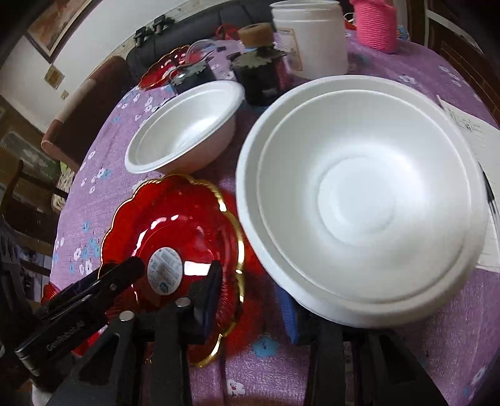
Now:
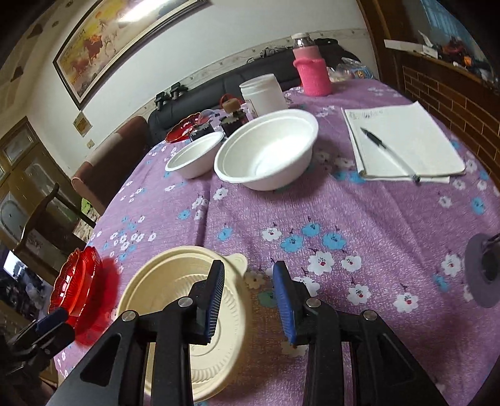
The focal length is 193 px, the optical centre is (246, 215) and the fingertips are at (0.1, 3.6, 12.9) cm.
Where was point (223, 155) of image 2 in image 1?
[257, 160]
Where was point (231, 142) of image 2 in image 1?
[271, 125]
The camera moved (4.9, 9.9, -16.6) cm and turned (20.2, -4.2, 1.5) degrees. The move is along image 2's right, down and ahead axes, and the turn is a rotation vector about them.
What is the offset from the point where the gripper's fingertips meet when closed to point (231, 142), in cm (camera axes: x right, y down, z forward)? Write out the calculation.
Same point in image 1: (271, 125)
Lens distortion: small
Corrected for the turn = (271, 125) rotated by (-20.2, 4.2, -1.5) degrees = (281, 198)
Disparity in y = 198 - 142 = 56 px
Pixels from centre = 198 - 215 = -17 px
Depth = (focal length * move down - pixels from centre * move ahead) / disparity = (193 * 9.9 - (-17) * (-16.6)) / 56 = (1910.7 - 282.2) / 56 = 1628.5 / 56 = 29.1 cm
Right of the camera ≈ -2.5 cm
Down from the camera ≈ -11.6 cm
Offset = (right, down, depth) - fingertips = (-2.5, -11.6, 29.1) - (0.1, 3.6, 12.9) = (-2.6, -15.2, 16.2) cm
Is that point where the fingertips would close? no
